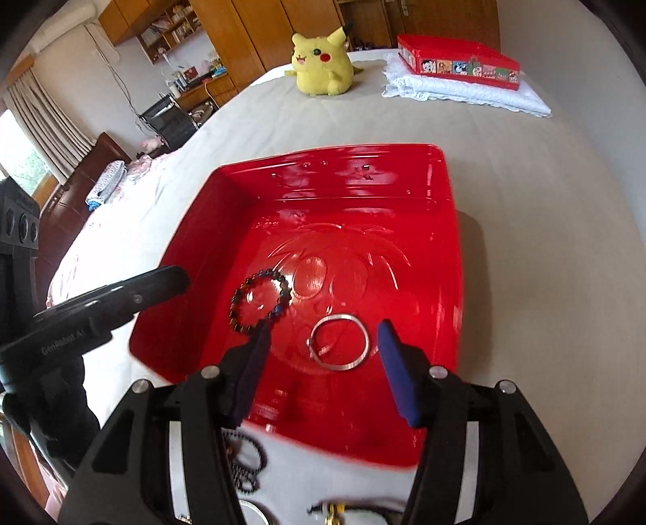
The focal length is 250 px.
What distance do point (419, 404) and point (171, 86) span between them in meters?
3.298

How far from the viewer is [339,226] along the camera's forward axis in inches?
9.72

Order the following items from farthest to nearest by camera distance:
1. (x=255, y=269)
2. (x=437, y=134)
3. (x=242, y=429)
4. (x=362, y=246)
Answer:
(x=437, y=134)
(x=255, y=269)
(x=362, y=246)
(x=242, y=429)

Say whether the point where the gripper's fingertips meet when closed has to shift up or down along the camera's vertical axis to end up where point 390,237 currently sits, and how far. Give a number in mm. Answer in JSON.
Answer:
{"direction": "up", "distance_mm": 62}

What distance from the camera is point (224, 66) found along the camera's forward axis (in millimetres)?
1521

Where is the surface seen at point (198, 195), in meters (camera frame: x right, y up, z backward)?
(-0.138, 0.077, -0.242)

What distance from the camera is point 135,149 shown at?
1885mm

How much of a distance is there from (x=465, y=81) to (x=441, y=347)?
0.496m

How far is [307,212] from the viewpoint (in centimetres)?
26.9

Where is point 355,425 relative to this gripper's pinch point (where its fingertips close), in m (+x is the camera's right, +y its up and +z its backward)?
(0.022, -0.080, -0.024)

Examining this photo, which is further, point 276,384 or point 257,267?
point 257,267

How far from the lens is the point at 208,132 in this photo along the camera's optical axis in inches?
20.83

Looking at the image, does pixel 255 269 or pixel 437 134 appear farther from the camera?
pixel 437 134

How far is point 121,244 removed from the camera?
39.5cm

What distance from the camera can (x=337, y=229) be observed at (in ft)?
0.806

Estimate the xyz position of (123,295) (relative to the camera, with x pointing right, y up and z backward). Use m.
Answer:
(-0.106, -0.016, -0.099)

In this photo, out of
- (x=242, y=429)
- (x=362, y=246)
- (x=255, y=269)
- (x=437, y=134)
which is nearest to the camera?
(x=242, y=429)

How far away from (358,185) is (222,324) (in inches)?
7.71

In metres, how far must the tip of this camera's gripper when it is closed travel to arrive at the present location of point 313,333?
0.072

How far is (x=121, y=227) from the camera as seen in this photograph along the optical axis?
43.3 centimetres

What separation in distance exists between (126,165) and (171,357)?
2.420 m

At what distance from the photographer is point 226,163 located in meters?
0.391

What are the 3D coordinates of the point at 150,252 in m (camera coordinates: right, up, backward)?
(-0.283, 0.021, -0.333)

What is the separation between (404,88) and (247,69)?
1.960 metres

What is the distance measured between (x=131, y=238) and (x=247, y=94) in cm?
57.2

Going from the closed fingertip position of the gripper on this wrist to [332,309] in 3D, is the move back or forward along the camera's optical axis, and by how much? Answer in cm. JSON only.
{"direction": "forward", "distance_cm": 7.5}

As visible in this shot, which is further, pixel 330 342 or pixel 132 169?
pixel 132 169
